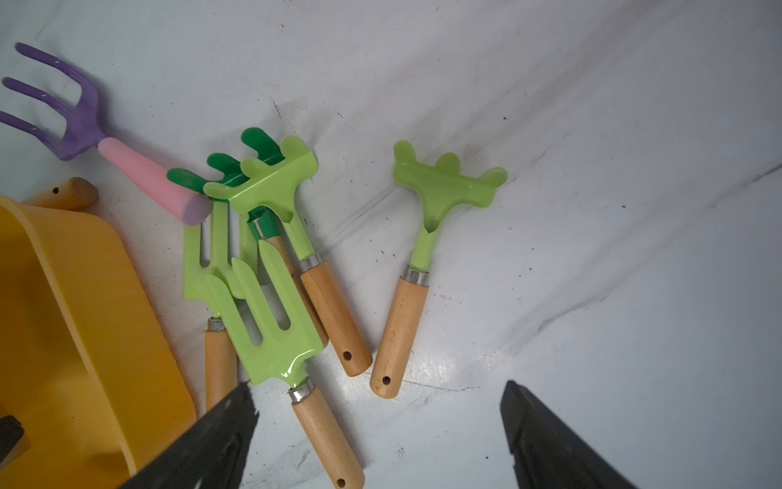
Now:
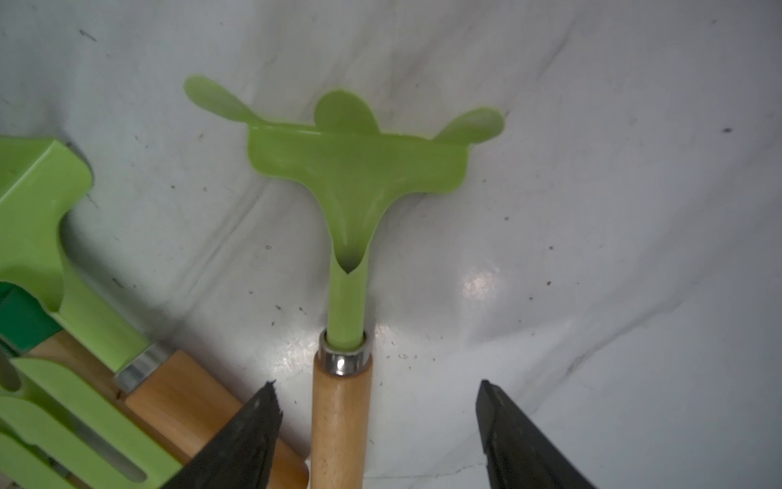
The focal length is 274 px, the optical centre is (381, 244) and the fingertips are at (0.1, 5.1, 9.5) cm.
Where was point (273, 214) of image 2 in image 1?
[394, 203]
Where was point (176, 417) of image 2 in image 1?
[322, 293]
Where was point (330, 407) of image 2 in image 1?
[405, 299]
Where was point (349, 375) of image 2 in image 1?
[418, 284]
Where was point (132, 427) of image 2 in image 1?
[297, 293]
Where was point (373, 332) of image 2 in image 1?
[429, 277]
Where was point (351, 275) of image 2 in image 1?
[430, 234]
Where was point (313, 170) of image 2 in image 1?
[422, 185]
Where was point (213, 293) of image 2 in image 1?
[351, 237]
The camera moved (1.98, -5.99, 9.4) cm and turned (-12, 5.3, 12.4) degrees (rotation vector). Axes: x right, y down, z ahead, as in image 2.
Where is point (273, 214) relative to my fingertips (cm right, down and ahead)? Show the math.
Match in image 1: (394, 203)
Lens distortion: small
With the camera's turn undone = (394, 203) rotated by (12, -5.3, -12.4) degrees = (353, 143)
Parallax in x = 353 − 273 = 80 px
Pixels from centre = 353 − 381 = -28 px
Depth = (focal length × move right − pixels from centre × move ahead) ÷ parallax = (274 × 1.98 − (-28) × 9.4) ÷ 80 = (542.52 − (-263.2)) ÷ 80 = 805.72 ÷ 80 = 10.1 cm
Right of the camera = (x − centre x) × depth ÷ focal length = (273 − 381) × 10.1 ÷ 274 = -4.0 cm
Down from the camera = (y − centre y) × depth ÷ focal length = (214 − 244) × 10.1 ÷ 274 = -1.1 cm
Offset = (right, down, depth) − fingertips = (-4.0, -1.1, 10.1) − (0.1, 5.1, 9.5) = (-4.1, -6.2, 0.6) cm
Between the fingers? no
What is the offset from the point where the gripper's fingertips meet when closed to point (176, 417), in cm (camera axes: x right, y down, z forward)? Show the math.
Match in image 1: (322, 293)
Lens distortion: small
With the camera's turn undone = (322, 293) rotated by (12, -5.3, -12.4) degrees = (302, 250)
Parallax in y = 250 − 417 = -167 px
Pixels from centre = 250 − 244 = 6 px
Depth = (focal length × move down − pixels from centre × move ahead) ÷ parallax = (274 × (-5.99) − 6 × 9.4) ÷ (-167) = (-1641.26 − 56.4) ÷ (-167) = -1697.66 ÷ (-167) = 10.2 cm
Right of the camera ≈ -7.6 cm
Down from the camera ≈ 6.0 cm
Offset = (right, down, depth) − fingertips = (-7.6, 6.0, 10.2) − (0.1, 5.1, 9.5) = (-7.7, 0.9, 0.7) cm
Between the fingers? no
